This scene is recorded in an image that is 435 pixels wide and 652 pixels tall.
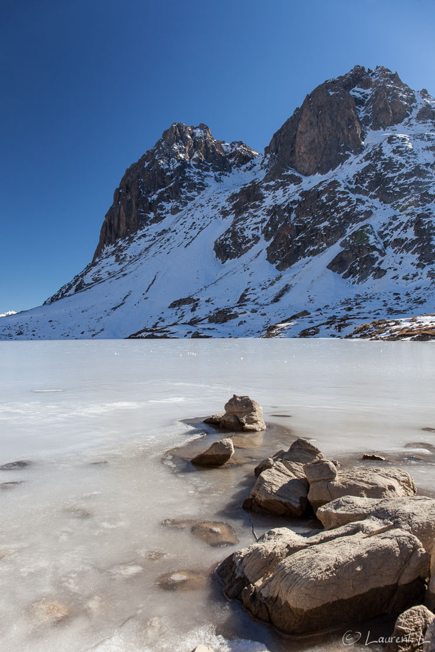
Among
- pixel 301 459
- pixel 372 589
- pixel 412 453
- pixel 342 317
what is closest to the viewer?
pixel 372 589

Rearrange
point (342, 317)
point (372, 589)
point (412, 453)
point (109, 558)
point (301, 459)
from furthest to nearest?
point (342, 317) > point (412, 453) > point (301, 459) > point (109, 558) > point (372, 589)

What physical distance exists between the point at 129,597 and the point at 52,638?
0.57 meters

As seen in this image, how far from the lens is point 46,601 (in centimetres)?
293

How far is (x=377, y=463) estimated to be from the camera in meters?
6.04

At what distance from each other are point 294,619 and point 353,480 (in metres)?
2.19

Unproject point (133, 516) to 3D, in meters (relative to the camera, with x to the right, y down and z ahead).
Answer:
(-0.91, 2.06, 4.34)

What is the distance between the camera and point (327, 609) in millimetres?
2707

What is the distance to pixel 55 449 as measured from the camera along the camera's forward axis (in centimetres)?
684

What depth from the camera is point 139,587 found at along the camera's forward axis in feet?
10.2

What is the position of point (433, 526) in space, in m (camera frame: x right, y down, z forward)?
(1.77, 1.64, 3.27)

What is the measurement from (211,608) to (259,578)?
43 cm

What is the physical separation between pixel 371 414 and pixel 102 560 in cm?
772

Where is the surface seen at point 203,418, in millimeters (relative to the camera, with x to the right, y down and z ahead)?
(-345, 2217, 9594)

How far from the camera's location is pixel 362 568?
2.82 meters

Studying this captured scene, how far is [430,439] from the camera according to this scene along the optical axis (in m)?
7.45

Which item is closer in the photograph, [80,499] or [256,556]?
[256,556]

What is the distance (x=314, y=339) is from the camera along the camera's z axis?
201ft

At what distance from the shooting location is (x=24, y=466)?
5984mm

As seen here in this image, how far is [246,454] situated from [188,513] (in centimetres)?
255

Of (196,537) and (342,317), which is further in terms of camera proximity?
(342,317)

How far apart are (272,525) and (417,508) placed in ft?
4.87
